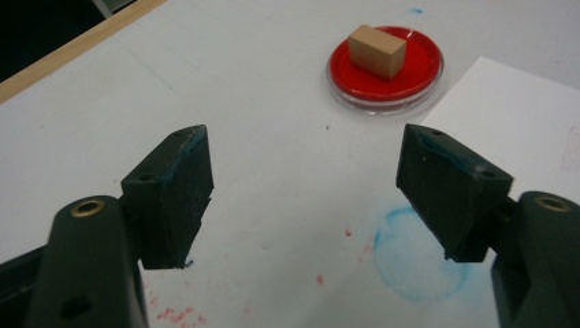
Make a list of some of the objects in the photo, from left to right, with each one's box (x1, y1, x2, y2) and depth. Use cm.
red round dish: [328, 26, 443, 102]; 20.2 cm
wooden block: [349, 25, 406, 81]; 18.4 cm
white paper sheet: [423, 57, 580, 202]; 17.6 cm

